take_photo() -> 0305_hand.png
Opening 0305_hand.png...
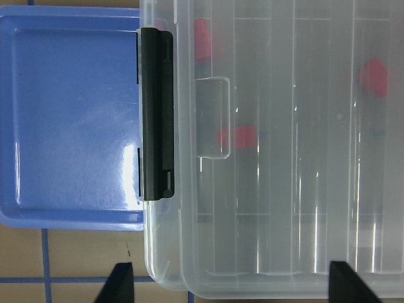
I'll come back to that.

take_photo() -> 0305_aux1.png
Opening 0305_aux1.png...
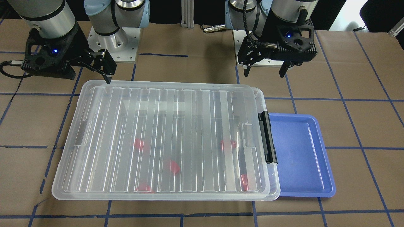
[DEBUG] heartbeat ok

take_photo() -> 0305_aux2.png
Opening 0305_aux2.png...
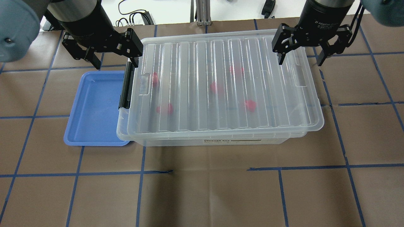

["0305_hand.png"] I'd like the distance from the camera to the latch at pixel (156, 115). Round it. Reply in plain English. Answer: The depth of the latch at pixel (156, 115) is 33 cm.
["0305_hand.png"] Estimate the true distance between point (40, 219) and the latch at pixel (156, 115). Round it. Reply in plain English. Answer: From point (40, 219) to the latch at pixel (156, 115) it is 30 cm.
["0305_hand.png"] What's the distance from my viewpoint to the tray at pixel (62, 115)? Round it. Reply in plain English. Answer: In camera coordinates, the tray at pixel (62, 115) has a depth of 51 cm.
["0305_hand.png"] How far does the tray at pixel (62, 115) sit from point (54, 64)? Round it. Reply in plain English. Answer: As the crow flies, point (54, 64) to the tray at pixel (62, 115) is 8 cm.
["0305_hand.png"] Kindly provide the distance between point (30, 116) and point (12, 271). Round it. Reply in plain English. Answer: Between point (30, 116) and point (12, 271), the distance is 26 cm.
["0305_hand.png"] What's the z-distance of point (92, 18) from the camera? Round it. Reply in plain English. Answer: By my estimate, point (92, 18) is 48 cm from the camera.
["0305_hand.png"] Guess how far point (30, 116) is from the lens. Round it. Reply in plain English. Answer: The camera's distance to point (30, 116) comes out to 51 cm.
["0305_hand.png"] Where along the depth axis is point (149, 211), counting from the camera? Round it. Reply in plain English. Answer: The image puts point (149, 211) at a depth of 34 cm.
